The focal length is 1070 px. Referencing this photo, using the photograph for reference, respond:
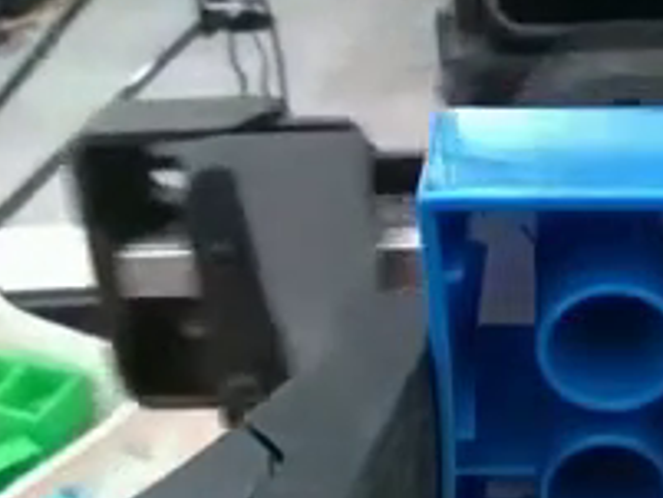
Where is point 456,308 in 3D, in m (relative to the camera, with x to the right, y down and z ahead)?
(0.011, 0.005, 0.090)

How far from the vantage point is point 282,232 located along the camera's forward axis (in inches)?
6.41

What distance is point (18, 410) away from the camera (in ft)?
1.587

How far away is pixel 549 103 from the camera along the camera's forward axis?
0.583 ft

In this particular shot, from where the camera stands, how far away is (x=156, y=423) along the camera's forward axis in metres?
0.405

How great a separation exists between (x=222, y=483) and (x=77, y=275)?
0.605 meters

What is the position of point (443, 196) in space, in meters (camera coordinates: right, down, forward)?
(0.009, -0.004, 0.084)

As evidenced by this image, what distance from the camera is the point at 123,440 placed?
394 mm

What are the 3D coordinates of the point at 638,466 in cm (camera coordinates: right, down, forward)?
(2.8, 2.0, 9.8)

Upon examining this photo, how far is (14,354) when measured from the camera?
0.509 meters

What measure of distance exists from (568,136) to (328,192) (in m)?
0.076

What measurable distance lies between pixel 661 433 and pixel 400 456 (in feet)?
0.086

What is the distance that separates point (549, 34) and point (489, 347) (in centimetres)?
10.6

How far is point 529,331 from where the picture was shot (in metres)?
0.096

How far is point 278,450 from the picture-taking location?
2.92 inches

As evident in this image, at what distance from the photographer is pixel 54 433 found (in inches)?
18.06
